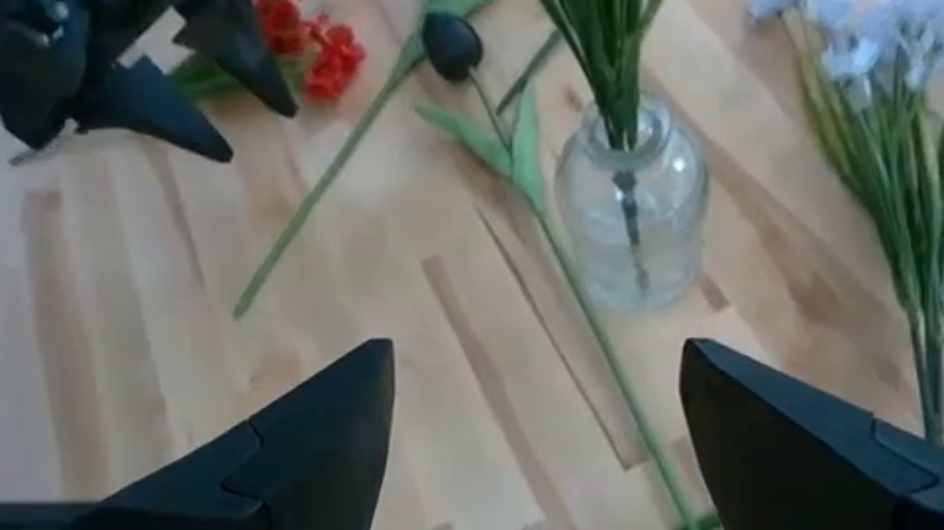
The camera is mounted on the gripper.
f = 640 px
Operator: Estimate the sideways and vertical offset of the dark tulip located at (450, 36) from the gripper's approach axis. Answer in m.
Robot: left 0.038 meters; up 0.049 meters
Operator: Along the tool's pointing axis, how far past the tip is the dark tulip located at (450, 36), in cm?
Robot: 32.3 centimeters
